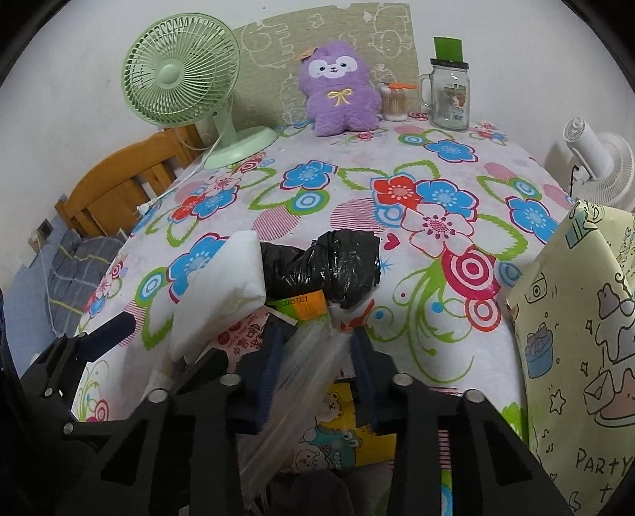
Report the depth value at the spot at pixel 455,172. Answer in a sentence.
Relative to the camera, the spot at pixel 455,172 sits at a depth of 0.252 m.
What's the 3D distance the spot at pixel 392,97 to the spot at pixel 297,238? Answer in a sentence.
The direct distance between the spot at pixel 392,97 and the spot at pixel 297,238 works out to 0.373 m.
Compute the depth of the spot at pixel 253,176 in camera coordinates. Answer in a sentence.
The camera sees the spot at pixel 253,176 at a depth of 0.344 m.
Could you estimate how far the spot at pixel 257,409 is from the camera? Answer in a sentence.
The spot at pixel 257,409 is at a depth of 0.066 m.
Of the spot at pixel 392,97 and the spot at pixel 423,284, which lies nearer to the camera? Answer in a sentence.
In this photo, of the spot at pixel 392,97 and the spot at pixel 423,284, the one closer to the camera is the spot at pixel 423,284.
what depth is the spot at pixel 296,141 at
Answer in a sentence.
Measured from the camera, the spot at pixel 296,141 is 0.410 m away.
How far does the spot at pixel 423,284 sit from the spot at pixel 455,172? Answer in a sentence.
Taking depth into account, the spot at pixel 455,172 and the spot at pixel 423,284 are 0.186 m apart.
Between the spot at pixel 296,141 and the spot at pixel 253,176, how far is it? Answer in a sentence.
The real-world distance between the spot at pixel 253,176 and the spot at pixel 296,141 is approximately 0.133 m.
